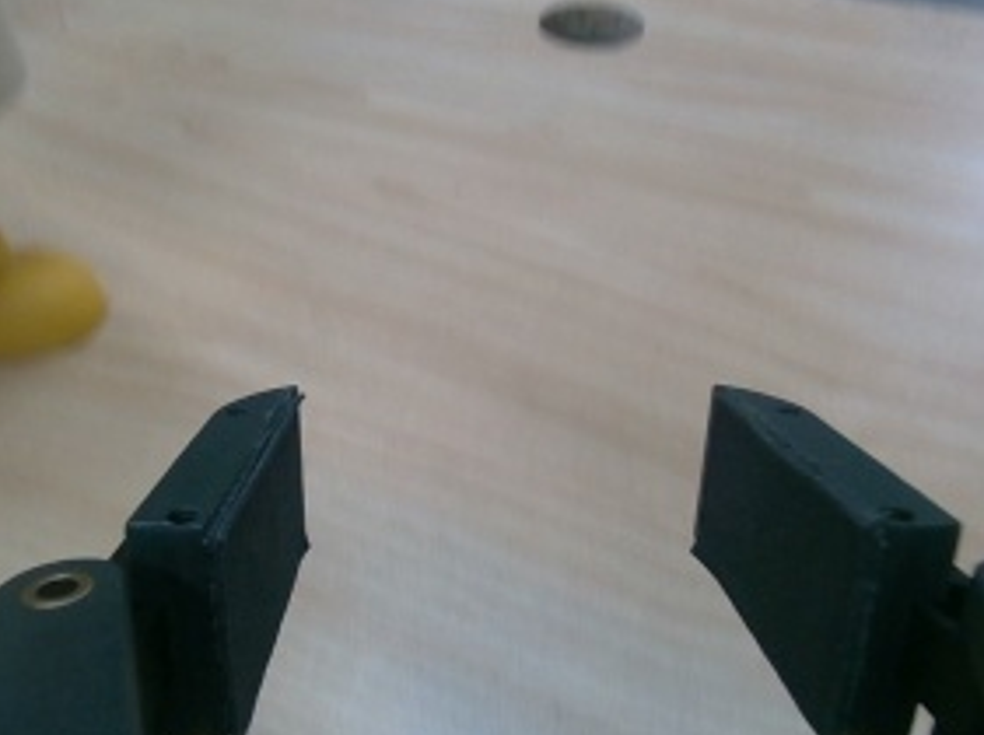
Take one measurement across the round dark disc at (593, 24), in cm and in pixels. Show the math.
Real span ≈ 4.7 cm
Endpoints: (541, 24), (642, 24)
Span in the image = 642 - 541 = 101 px
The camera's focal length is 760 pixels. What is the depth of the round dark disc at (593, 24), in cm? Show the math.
Distance = focal length * real span / span in the image = 760 * 4.7 / 101 = 35.4 cm
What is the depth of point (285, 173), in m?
0.28
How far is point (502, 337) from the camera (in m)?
0.23
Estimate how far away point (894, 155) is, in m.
0.28
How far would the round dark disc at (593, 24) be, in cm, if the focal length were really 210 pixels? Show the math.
Distance = focal length * real span / span in the image = 210 * 4.7 / 101 = 9.8 cm
